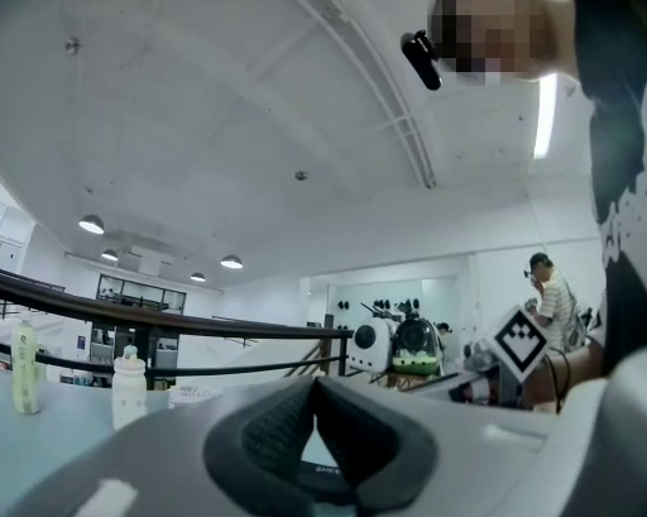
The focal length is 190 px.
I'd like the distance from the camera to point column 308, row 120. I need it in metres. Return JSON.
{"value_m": 2.43}
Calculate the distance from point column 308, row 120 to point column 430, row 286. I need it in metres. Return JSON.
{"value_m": 4.37}
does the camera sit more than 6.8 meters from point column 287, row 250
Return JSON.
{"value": false}
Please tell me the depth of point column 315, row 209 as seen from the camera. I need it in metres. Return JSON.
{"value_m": 4.41}
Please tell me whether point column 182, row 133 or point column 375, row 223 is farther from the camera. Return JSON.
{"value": "point column 375, row 223"}
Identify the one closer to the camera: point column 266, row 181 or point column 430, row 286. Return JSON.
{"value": "point column 266, row 181"}
